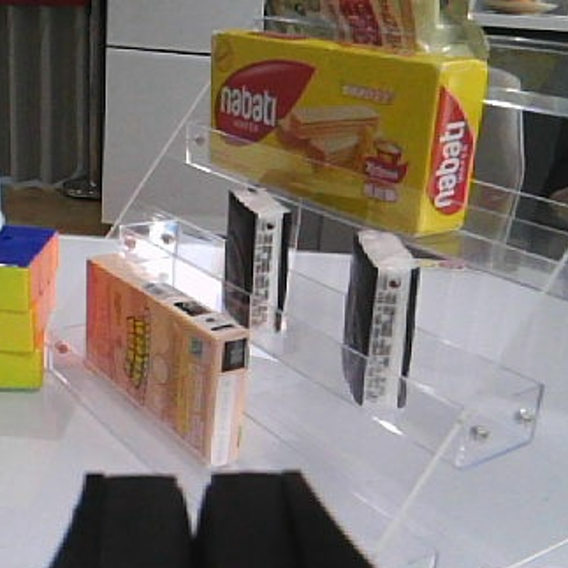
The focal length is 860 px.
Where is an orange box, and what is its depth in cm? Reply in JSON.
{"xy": [364, 131], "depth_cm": 47.6}
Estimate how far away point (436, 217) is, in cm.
46.3
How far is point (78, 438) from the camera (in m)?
0.53
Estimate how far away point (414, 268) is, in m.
0.41
